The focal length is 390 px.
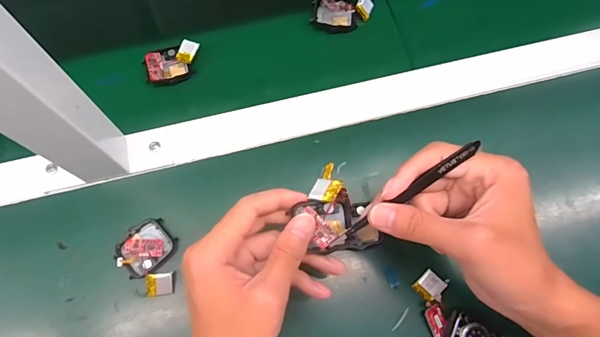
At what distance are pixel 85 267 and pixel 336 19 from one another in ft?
1.115

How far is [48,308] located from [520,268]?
1.155 ft

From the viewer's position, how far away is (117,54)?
373mm

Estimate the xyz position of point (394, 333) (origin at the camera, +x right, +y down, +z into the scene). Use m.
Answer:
(0.076, 0.134, 0.324)

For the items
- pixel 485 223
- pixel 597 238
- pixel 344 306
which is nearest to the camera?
pixel 485 223

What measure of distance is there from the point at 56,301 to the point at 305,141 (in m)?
0.255

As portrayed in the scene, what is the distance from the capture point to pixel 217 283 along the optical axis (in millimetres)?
238

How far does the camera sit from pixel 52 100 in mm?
222

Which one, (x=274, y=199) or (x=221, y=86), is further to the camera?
(x=221, y=86)

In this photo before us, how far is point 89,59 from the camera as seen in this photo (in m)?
0.361

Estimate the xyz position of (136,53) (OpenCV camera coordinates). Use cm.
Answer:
(-16.4, -11.5, 37.8)

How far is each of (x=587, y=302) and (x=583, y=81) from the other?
0.232 meters

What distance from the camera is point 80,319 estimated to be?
0.305m

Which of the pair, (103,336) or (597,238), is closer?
(103,336)

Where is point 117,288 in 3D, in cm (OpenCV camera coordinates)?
(-15.4, 10.1, 31.7)

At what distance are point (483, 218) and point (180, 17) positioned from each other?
2.606ft

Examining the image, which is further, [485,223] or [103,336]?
[103,336]

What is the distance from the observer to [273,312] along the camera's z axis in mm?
236

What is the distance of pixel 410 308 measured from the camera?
330mm

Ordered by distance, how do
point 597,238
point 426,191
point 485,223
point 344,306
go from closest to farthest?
1. point 485,223
2. point 426,191
3. point 344,306
4. point 597,238

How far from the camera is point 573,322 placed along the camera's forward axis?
25.2 centimetres

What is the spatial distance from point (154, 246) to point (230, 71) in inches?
7.14

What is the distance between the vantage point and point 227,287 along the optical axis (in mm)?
238
